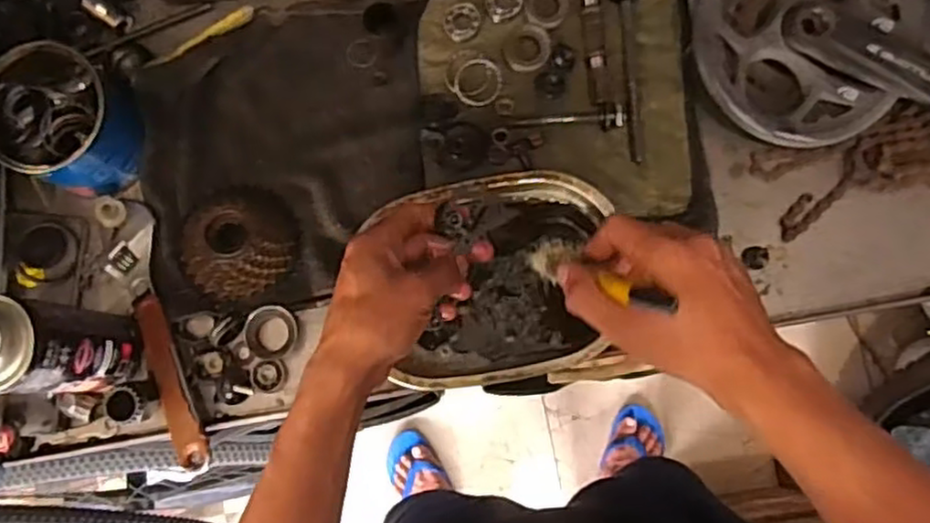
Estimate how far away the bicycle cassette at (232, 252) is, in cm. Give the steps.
Endpoints: (179, 244), (299, 244)
True size ≈ 9.9 cm
Size in pixels = 299 − 179 = 120 px
Focal length ≈ 710 px
Distance from the camera = focal length × true size ÷ size in pixels = 710 × 9.9 ÷ 120 = 58.6 cm
